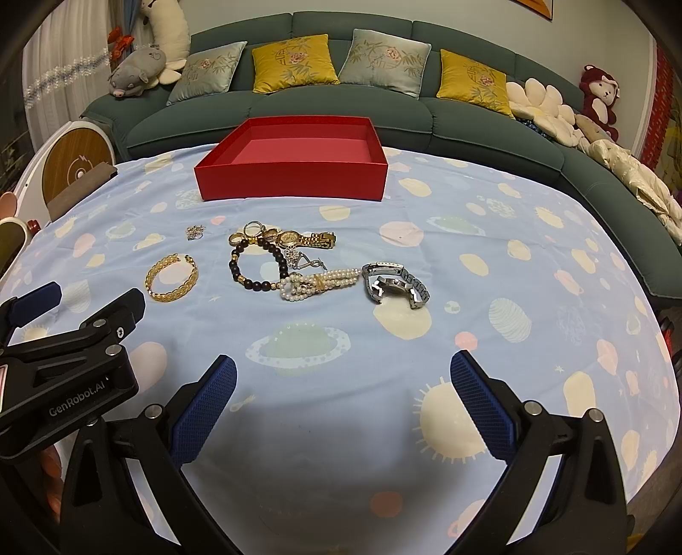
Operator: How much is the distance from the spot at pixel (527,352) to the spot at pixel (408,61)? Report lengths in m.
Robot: 1.345 meters
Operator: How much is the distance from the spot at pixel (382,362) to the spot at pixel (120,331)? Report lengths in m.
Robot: 0.160 meters
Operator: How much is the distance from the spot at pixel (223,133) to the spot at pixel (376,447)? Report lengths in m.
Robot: 1.090 meters
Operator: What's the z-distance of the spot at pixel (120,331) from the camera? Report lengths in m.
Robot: 0.088 meters
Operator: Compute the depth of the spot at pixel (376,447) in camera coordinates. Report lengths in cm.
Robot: 13.3 centimeters
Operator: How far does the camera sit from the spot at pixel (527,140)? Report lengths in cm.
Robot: 79.0 centimeters
